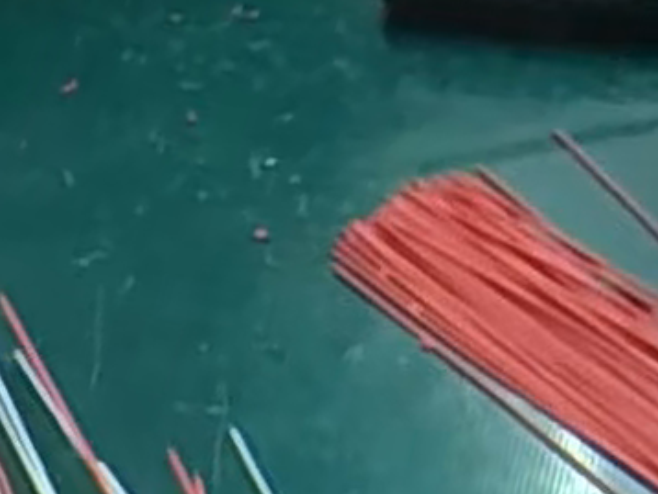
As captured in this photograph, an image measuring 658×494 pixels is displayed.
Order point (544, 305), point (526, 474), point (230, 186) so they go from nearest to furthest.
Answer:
point (526, 474) < point (544, 305) < point (230, 186)

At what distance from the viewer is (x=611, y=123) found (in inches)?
18.18

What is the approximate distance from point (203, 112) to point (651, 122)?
0.14 metres

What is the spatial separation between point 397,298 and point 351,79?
0.12 m

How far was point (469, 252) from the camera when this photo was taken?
40.6 centimetres

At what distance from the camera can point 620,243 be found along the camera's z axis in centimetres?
39.9

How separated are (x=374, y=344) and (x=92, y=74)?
6.58 inches

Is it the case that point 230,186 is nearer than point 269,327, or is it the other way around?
point 269,327

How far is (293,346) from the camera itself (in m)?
0.39

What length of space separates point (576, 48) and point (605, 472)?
0.19 meters

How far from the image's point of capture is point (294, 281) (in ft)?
1.35

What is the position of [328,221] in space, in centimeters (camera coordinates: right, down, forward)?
(0.0, -0.7, 43.1)

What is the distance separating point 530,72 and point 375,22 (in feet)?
0.19

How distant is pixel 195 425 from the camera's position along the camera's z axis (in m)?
0.36

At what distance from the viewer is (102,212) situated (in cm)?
44.0

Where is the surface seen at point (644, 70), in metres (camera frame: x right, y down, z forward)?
(0.101, -0.056, 0.481)

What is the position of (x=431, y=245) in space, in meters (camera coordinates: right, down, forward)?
(0.028, 0.000, 0.411)

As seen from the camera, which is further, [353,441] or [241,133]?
[241,133]

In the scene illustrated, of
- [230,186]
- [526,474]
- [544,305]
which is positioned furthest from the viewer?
[230,186]

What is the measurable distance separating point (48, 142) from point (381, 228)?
11.9 centimetres

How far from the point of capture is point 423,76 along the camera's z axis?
0.50 metres

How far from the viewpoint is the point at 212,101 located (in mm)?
484

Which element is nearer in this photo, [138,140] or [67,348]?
[67,348]
